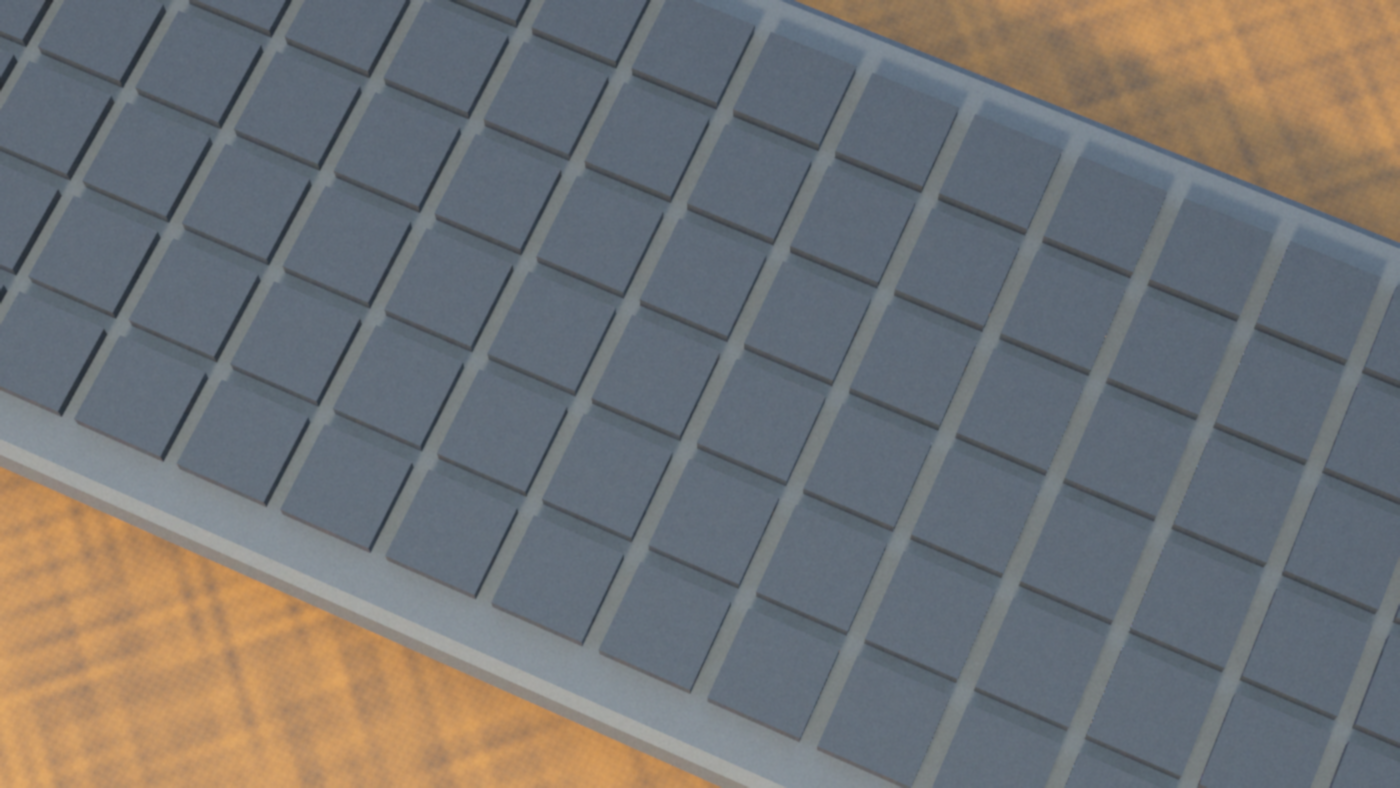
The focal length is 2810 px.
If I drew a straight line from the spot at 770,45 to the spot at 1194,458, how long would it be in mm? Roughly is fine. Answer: 101 mm
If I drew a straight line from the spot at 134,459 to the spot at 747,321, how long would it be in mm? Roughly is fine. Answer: 104 mm
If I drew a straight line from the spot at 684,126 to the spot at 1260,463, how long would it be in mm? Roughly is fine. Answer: 112 mm
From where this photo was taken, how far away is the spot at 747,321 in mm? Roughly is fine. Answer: 470 mm
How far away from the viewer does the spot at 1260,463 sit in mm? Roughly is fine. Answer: 458 mm
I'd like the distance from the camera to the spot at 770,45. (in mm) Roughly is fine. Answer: 483 mm
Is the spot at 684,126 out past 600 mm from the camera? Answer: no
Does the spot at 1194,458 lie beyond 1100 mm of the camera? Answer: no
